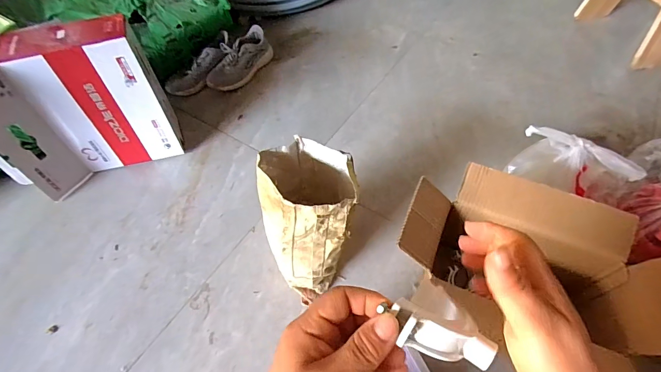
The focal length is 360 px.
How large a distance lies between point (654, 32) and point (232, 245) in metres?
1.491

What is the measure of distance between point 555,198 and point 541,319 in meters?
0.553

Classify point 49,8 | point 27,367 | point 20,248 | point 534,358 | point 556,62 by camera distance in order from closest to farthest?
1. point 534,358
2. point 27,367
3. point 20,248
4. point 49,8
5. point 556,62

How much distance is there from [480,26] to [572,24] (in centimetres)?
34.7

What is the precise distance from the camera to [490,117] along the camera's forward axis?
115.6 centimetres

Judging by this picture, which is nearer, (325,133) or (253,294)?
(253,294)

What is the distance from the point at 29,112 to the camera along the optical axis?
89.7 cm

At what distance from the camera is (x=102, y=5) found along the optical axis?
46.50 inches

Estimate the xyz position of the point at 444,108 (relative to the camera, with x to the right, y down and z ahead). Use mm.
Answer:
(379, -257, 1180)

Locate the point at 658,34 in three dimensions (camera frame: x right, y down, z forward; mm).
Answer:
(1083, -499, 1176)

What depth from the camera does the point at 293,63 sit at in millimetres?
1380

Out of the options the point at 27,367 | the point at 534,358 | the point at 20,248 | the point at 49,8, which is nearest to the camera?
the point at 534,358

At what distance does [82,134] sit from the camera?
0.971 metres

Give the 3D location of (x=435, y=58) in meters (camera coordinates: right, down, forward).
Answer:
(0.398, -0.480, 1.343)

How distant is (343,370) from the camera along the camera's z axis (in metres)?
0.201

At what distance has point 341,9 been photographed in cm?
171.6

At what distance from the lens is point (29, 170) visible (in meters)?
0.929

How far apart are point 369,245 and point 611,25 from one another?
4.769ft

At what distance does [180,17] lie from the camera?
3.941ft

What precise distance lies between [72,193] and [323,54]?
97.6cm

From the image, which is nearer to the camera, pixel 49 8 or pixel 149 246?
pixel 149 246

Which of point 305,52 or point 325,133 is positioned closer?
point 325,133

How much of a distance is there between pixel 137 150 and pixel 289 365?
3.284 feet
